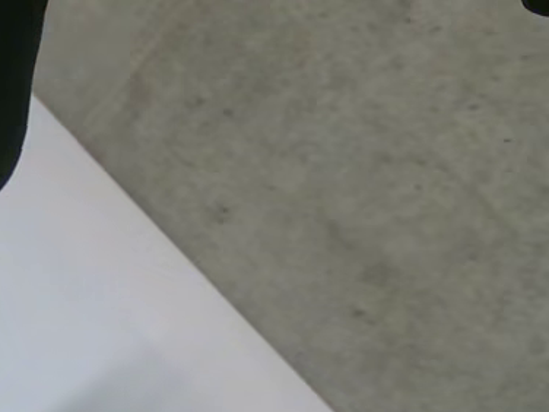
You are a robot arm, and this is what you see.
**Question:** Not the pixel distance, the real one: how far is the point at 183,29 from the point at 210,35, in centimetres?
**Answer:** around 3.8 centimetres

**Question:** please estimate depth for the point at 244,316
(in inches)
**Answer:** around 28.6 inches

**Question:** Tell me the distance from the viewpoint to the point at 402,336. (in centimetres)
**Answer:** around 67.7 centimetres

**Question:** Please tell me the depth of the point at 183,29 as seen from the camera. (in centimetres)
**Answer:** around 69.8 centimetres

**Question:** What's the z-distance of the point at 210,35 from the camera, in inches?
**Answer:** around 27.1 inches

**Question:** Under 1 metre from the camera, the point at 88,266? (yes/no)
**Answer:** yes

